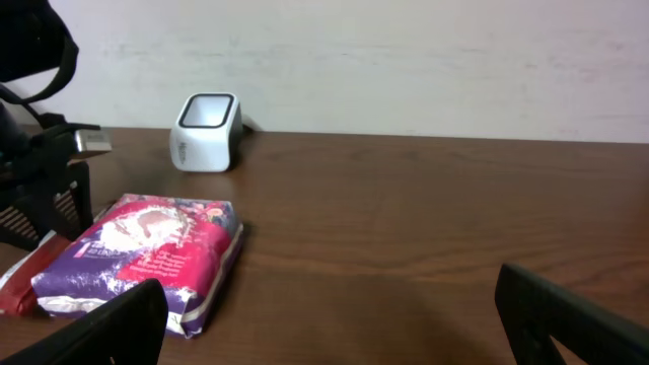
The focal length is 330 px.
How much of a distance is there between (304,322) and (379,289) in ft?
0.249

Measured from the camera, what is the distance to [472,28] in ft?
1.660

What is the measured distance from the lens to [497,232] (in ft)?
1.214

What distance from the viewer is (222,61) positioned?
56.8cm

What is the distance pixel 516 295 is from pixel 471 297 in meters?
0.238

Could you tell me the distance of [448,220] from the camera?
39.0 centimetres

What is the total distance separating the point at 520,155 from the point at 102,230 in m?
0.579

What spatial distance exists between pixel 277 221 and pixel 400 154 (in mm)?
251

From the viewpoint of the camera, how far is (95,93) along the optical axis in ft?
2.045

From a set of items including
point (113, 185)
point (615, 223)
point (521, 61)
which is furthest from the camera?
point (521, 61)

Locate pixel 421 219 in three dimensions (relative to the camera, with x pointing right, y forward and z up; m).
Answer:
(0.119, 0.393, -0.046)

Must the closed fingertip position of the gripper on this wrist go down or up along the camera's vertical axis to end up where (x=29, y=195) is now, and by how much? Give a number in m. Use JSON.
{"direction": "up", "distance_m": 0.023}

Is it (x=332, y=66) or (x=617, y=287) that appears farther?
(x=332, y=66)

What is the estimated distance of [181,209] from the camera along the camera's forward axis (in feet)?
1.017

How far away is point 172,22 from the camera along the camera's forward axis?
545 millimetres

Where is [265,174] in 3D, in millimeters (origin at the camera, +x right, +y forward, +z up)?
(-83, 486, 9)

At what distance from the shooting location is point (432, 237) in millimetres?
364

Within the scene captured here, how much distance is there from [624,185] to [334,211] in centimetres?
41.2

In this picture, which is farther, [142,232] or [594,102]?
[594,102]

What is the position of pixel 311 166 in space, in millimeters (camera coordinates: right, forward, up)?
(-15, 507, 22)

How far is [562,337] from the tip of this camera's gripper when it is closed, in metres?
0.057

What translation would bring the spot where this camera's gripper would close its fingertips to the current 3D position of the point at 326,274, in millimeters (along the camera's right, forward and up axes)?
(5, 225, -56)

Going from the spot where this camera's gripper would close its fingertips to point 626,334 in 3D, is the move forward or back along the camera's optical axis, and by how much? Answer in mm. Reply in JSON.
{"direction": "back", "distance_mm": 38}

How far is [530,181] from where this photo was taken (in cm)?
46.5

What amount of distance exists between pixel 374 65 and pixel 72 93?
22.59 inches

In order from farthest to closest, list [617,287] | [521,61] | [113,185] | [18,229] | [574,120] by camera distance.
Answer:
[574,120] → [521,61] → [113,185] → [617,287] → [18,229]
